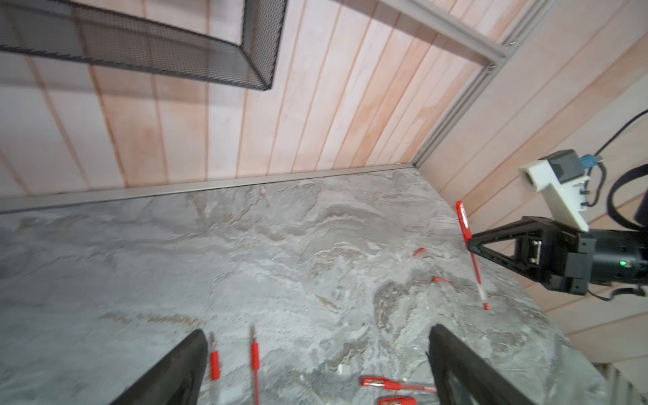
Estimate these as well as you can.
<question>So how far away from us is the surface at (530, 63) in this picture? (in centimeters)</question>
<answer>58.6 centimeters</answer>
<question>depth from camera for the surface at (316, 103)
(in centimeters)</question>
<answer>49.2 centimeters</answer>
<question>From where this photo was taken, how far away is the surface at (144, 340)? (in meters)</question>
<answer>0.284 meters</answer>
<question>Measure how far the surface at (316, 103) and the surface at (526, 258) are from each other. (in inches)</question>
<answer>17.0 inches</answer>
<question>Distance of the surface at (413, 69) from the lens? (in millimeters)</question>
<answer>552 millimeters</answer>
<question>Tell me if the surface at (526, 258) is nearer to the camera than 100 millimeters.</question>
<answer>no</answer>
